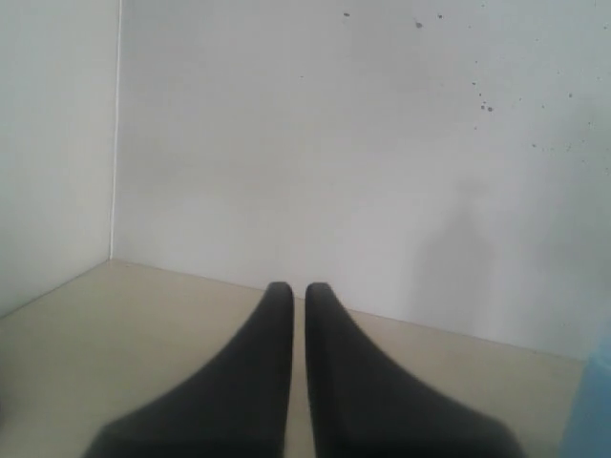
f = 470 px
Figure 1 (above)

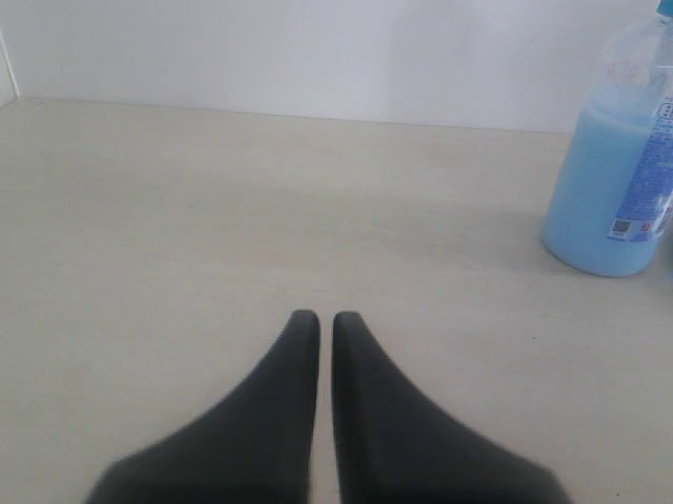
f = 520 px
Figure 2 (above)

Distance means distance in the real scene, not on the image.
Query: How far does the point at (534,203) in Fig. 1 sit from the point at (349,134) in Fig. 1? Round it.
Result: 27 cm
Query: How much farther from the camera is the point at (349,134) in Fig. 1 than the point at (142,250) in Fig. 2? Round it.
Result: 24 cm
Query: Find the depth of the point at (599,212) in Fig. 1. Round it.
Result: 62 cm
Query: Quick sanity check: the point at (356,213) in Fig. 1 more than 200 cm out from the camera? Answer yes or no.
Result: no
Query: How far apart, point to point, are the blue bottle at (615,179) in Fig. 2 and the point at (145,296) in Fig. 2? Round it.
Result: 35 cm
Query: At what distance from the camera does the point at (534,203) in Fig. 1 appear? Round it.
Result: 64 cm
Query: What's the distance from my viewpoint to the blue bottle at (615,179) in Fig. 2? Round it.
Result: 37 cm
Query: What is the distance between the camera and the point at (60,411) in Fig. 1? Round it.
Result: 43 cm
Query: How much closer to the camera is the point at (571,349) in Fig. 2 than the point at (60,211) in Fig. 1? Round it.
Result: 30 cm
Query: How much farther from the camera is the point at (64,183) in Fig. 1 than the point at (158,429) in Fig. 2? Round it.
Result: 35 cm
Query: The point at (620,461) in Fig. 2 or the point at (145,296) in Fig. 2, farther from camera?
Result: the point at (145,296) in Fig. 2
